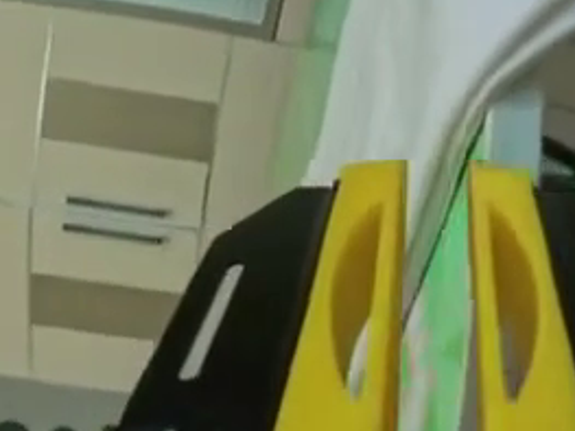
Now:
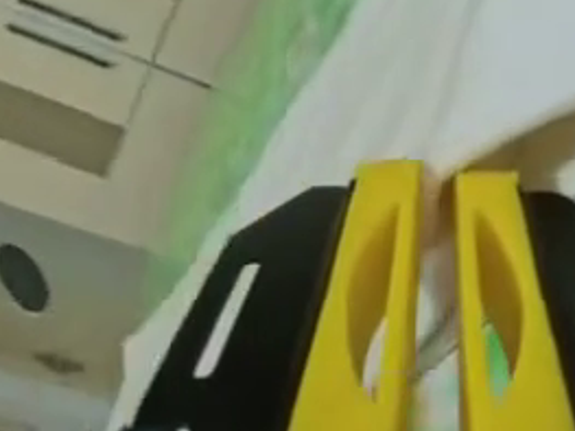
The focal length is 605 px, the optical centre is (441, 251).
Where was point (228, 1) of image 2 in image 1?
[254, 156]
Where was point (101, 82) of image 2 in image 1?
[160, 257]
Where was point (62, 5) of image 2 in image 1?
[108, 197]
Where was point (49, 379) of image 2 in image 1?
out of view
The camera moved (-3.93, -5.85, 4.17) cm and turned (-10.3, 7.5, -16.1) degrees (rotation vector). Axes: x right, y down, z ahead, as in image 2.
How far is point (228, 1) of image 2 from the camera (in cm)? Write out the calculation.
In image 1: (254, 156)
Lens distortion: too large to triangulate
Depth ≈ 125.9 cm
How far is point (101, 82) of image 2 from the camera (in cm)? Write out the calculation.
In image 1: (160, 257)
Lens distortion: too large to triangulate
Depth ≈ 126.9 cm
